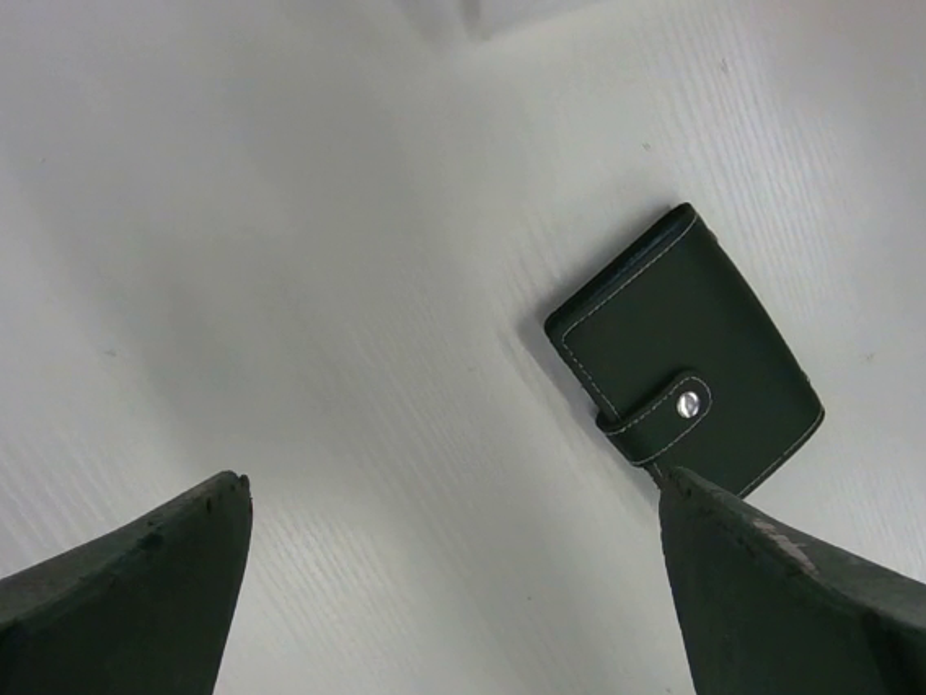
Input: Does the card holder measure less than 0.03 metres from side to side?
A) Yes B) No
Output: B)
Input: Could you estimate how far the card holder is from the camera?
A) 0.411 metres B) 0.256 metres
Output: B)
